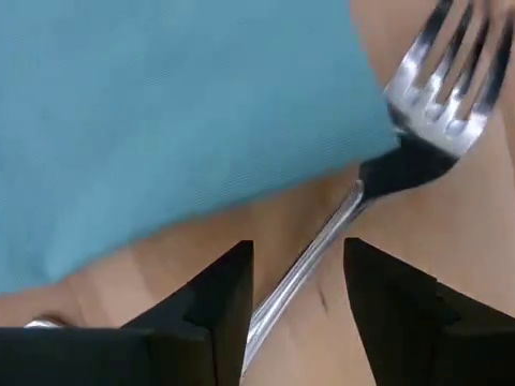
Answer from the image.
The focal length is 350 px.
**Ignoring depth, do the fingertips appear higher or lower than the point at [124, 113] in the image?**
Lower

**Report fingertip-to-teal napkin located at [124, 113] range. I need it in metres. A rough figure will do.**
~0.07 m

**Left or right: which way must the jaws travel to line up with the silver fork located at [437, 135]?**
Right

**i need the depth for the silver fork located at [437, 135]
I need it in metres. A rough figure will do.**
~0.10 m

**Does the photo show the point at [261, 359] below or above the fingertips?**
Below

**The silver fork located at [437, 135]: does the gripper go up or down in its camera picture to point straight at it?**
Up

